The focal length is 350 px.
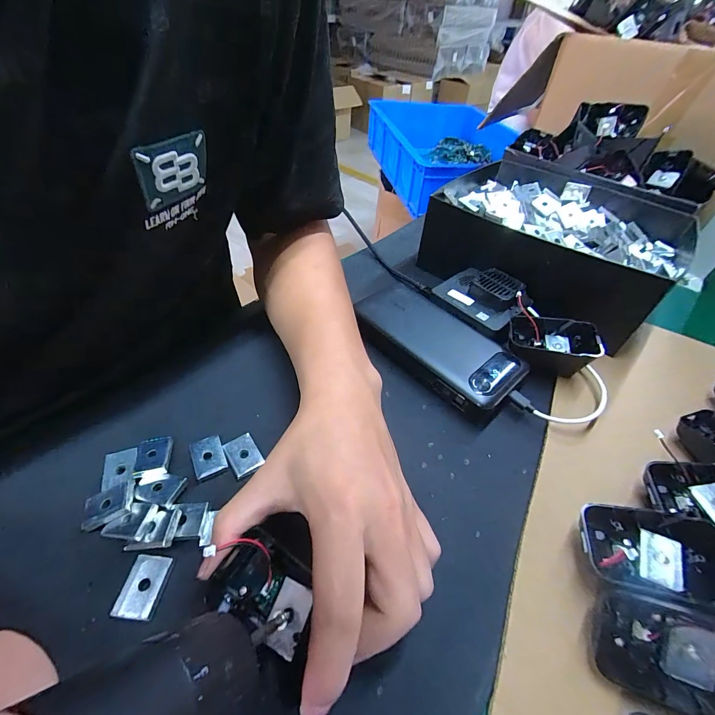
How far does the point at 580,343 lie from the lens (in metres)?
0.300

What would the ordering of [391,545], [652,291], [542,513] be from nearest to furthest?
[391,545] → [542,513] → [652,291]

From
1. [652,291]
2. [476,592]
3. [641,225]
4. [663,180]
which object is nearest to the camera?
[476,592]

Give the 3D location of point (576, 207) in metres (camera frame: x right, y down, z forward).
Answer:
(0.264, -0.180, 0.416)

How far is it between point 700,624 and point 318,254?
1.058 feet

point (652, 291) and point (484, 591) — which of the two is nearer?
point (484, 591)

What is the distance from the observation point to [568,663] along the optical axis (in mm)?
176

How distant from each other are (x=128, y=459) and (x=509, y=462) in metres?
0.266

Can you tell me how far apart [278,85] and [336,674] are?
29.5 centimetres

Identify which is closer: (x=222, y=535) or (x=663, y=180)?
(x=222, y=535)

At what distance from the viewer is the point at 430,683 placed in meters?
0.171

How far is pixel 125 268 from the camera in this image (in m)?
0.209

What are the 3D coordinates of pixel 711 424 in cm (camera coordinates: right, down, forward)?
(28.5, 5.3, 27.9)

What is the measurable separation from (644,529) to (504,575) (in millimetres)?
90

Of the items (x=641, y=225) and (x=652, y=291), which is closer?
(x=652, y=291)

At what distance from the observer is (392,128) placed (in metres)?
1.010

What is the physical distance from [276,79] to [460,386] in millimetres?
238

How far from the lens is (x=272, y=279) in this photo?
30.2 centimetres

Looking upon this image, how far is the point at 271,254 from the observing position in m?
0.332

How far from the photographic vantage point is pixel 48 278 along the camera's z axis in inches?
7.21

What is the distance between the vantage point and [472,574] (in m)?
0.204

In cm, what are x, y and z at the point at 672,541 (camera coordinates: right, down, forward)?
(18.2, 10.7, 20.1)
